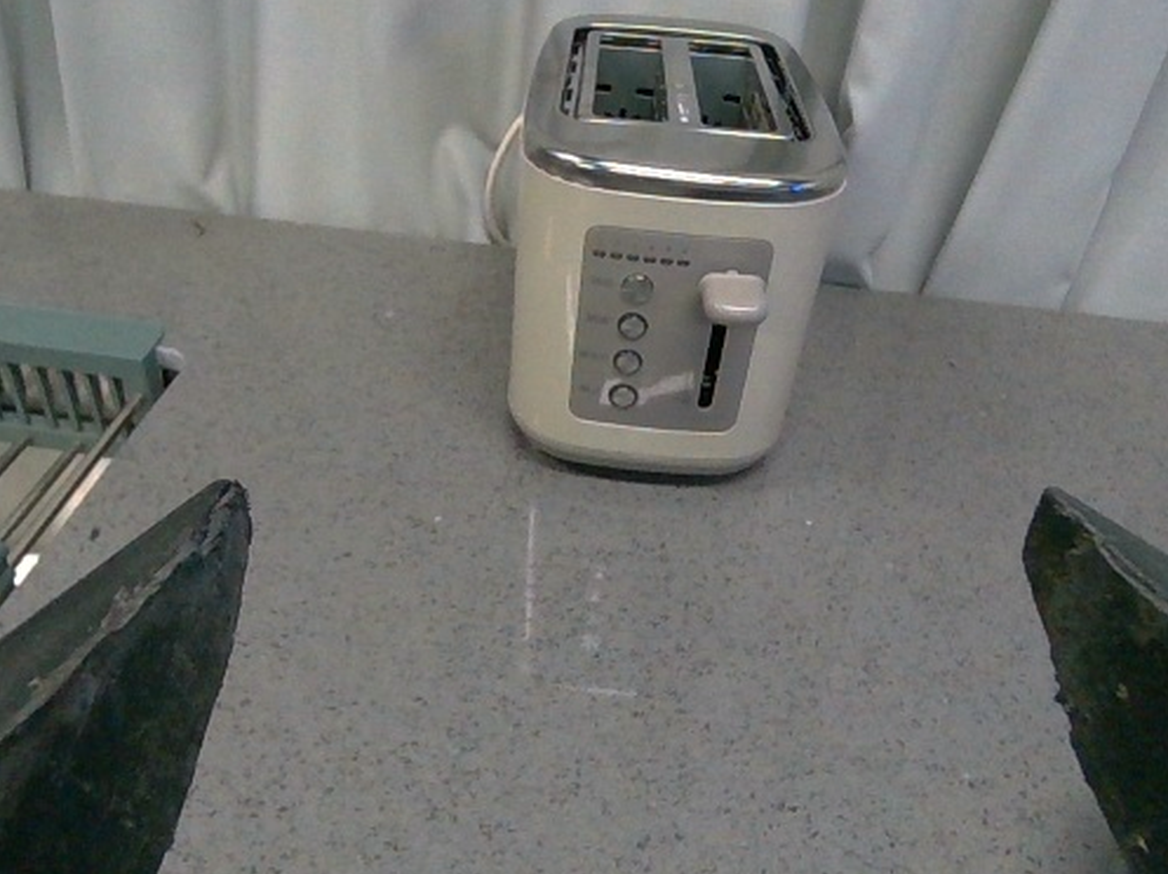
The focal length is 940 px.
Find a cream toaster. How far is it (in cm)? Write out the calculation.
Location: (680, 177)
Endpoints: (510, 227), (821, 262)
Span in the image = √((821 - 510)² + (262 - 227)²) = 313 px
Real span ≈ 14.4 cm
Depth = focal length · real span / span in the image = 940 · 14.4 / 313 = 43.2 cm
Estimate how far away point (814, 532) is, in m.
0.48
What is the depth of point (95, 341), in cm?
57.0
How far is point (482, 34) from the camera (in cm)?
63.3
